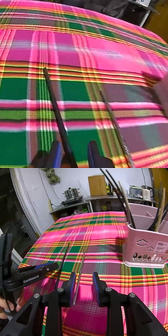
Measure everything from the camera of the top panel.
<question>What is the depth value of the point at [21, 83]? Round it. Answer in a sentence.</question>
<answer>The distance between the lens and the point at [21, 83] is 0.19 m.</answer>
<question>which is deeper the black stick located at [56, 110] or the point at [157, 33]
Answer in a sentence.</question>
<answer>In this photo, of the black stick located at [56, 110] and the point at [157, 33], the more distant one is the point at [157, 33].</answer>
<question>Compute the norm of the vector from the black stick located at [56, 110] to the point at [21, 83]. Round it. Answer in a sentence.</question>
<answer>Going straight from the black stick located at [56, 110] to the point at [21, 83] covers 0.06 m.</answer>
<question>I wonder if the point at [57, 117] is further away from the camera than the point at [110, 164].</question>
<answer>Yes</answer>
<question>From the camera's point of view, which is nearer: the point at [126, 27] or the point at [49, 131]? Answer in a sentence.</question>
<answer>Between the point at [126, 27] and the point at [49, 131], the lens is nearest to the point at [49, 131].</answer>
